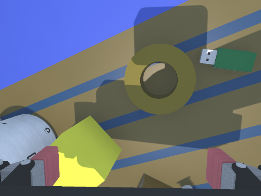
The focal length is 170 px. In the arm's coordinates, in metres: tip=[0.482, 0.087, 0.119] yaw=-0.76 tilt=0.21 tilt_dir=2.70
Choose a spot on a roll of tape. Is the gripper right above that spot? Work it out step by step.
Roll of tape: pixel (167, 99)
Where the gripper would land: (144, 129)
Offset right in the image ≈ 0.021 m
Offset up in the image ≈ 0.037 m
Image right, in the arm's axes = (cos(yaw), sin(yaw)) = (cos(-0.76), sin(-0.76)) = (0.725, -0.689)
Image up, in the arm's axes = (-sin(yaw), cos(yaw)) = (0.689, 0.725)
Move = offset right × image right + offset up × image up = 0.021 × (0.725, -0.689) + 0.037 × (0.689, 0.725) = (0.041, 0.012) m
Target = tip + move = (0.482, 0.087) + (0.041, 0.012) = (0.523, 0.099) m
Length of the move = √(0.041² + 0.012²) = 0.043 m
Lined up (within 0.02 m)? 0.043 ≥ 0.02, so no
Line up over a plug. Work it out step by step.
Plug: pixel (229, 59)
Where the gripper would land: (144, 129)
Offset right in the image ≈ 0.070 m
Offset up in the image ≈ 0.071 m
Image right, in the arm's axes = (cos(yaw), sin(yaw)) = (cos(-0.76), sin(-0.76)) = (0.725, -0.689)
Image up, in the arm's axes = (-sin(yaw), cos(yaw)) = (0.689, 0.725)
Move = offset right × image right + offset up × image up = 0.070 × (0.725, -0.689) + 0.071 × (0.689, 0.725) = (0.100, 0.003) m
Target = tip + move = (0.482, 0.087) + (0.100, 0.003) = (0.582, 0.090) m
Length of the move = √(0.100² + 0.003²) = 0.100 m
Lined up already (within 0.02 m)? 0.100 ≥ 0.02, so no
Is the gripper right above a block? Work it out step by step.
Block: pixel (85, 154)
Where the gripper would land: (144, 129)
Offset right in the image ≈ -0.043 m
Offset up in the image ≈ -0.007 m
Image right, in the arm's axes = (cos(yaw), sin(yaw)) = (cos(-0.76), sin(-0.76)) = (0.725, -0.689)
Image up, in the arm's axes = (-sin(yaw), cos(yaw)) = (0.689, 0.725)
Move = offset right × image right + offset up × image up = -0.043 × (0.725, -0.689) + (-0.007) × (0.689, 0.725) = (-0.036, 0.025) m
Target = tip + move = (0.482, 0.087) + (-0.036, 0.025) = (0.446, 0.112) m
Length of the move = √((-0.036)² + 0.025²) = 0.044 m
Lined up (within 0.02 m)? 0.044 ≥ 0.02, so no
